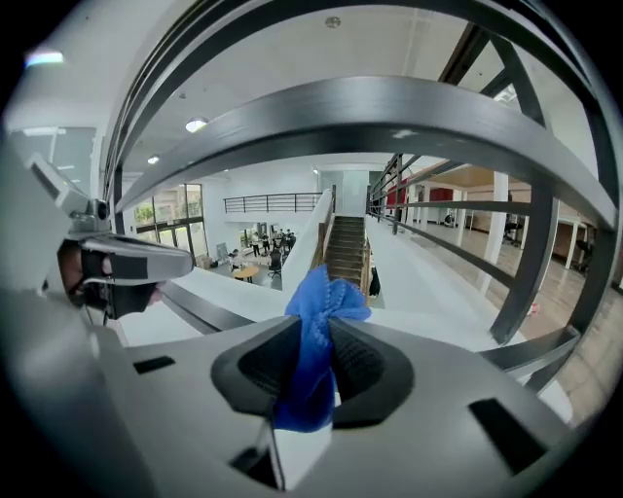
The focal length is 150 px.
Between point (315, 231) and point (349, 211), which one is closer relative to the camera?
point (315, 231)

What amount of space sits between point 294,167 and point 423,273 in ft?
22.919

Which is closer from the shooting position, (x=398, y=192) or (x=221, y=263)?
(x=398, y=192)

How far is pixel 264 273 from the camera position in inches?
265.15

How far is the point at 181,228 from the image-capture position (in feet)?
18.879

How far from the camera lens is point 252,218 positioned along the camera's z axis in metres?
7.361

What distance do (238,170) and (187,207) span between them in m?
3.377

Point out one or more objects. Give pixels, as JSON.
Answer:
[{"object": "rail bar", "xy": [388, 122]}, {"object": "cloth", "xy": [317, 339]}]

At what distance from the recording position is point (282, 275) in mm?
2459

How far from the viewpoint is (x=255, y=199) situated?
7206 mm

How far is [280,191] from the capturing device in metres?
6.831

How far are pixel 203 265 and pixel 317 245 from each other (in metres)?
6.484

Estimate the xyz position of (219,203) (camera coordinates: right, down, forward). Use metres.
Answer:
(-5.406, -2.395, 7.526)

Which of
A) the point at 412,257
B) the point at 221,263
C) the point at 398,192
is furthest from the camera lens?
the point at 221,263

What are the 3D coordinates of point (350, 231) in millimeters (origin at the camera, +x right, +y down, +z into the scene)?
(1389, -513, 5247)

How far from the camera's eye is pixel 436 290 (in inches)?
17.53

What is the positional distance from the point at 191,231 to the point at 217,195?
8.362ft

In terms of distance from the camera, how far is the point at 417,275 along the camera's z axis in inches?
24.55
